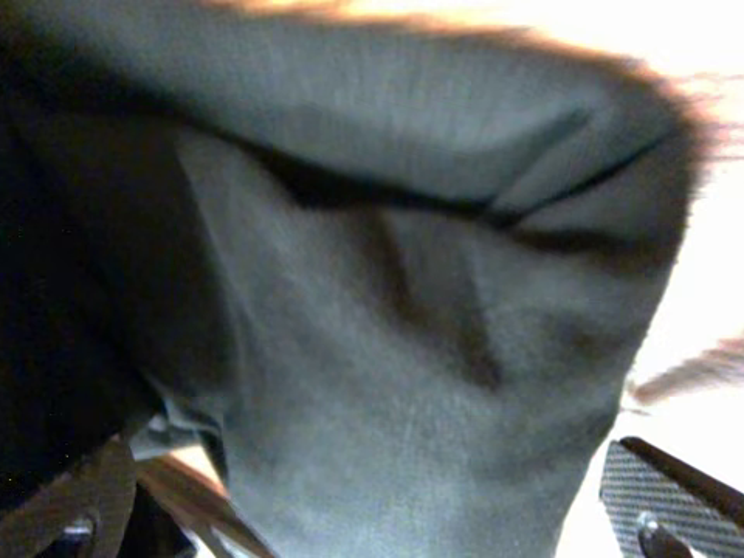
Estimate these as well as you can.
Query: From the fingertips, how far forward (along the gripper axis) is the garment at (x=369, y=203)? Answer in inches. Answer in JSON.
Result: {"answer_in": 0.9}
